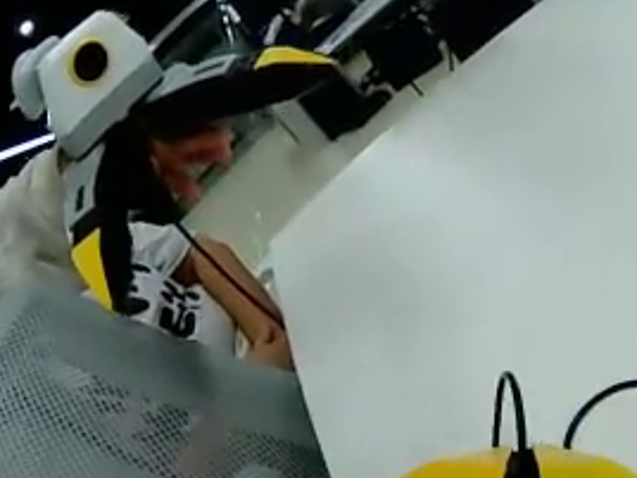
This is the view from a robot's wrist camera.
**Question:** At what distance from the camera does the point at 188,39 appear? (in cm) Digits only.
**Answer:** 510

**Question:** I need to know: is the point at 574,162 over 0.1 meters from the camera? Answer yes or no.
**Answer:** Yes

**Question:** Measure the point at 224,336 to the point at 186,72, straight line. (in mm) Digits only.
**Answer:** 522

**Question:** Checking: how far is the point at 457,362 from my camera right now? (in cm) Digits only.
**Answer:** 21

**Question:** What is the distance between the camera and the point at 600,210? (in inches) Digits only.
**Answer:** 8

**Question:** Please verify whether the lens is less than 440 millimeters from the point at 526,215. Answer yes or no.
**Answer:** Yes

